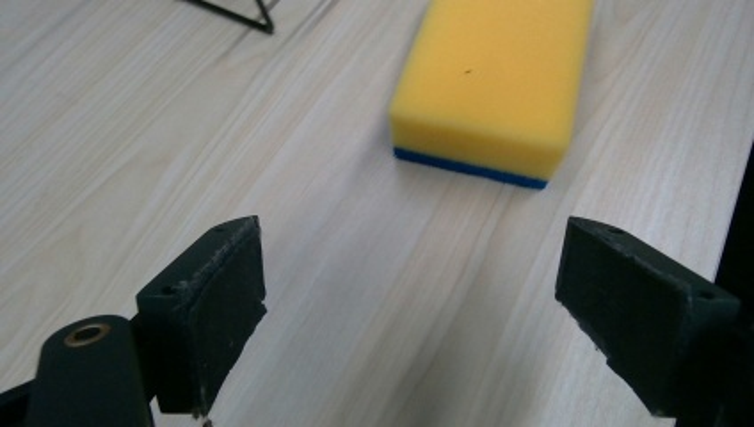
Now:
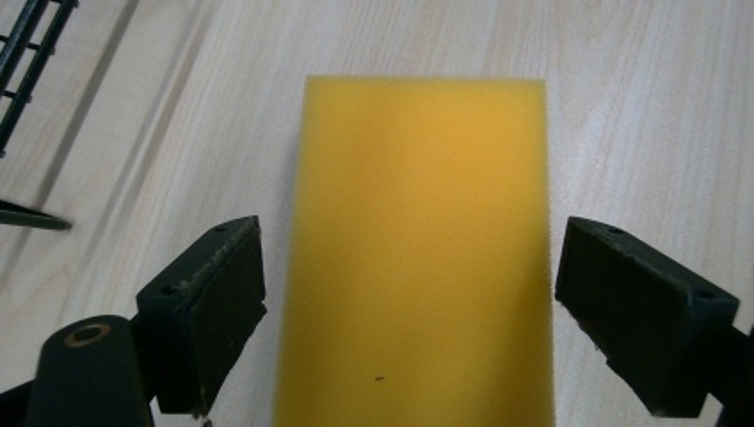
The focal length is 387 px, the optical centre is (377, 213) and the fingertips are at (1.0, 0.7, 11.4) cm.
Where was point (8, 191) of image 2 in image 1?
[242, 11]
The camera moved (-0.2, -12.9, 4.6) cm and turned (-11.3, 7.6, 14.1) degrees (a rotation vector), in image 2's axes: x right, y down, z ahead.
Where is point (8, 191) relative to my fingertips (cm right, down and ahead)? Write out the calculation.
Match in image 1: (242, 11)
Lens distortion: small
Without the rotation = (242, 11) rotated by (11.3, -7.6, -14.1) degrees = (92, -61)
Parallax in y = -61 − 191 = -252 px
Pixels from centre = -61 − 213 = -274 px
Depth = (focal length × move down − pixels from centre × move ahead) ÷ parallax = (387 × (-12.9) − (-274) × 4.6) ÷ (-252) = (-4992.3 − (-1260.4)) ÷ (-252) = -3731.9 ÷ (-252) = 14.8 cm
Right of the camera ≈ -14.3 cm
Down from the camera ≈ -0.9 cm
Offset = (right, down, depth) − fingertips = (-14.3, -0.9, 14.8) − (1.0, 0.7, 11.4) = (-15.3, -1.6, 3.4) cm
If I closed now, would that point be between the fingertips? no
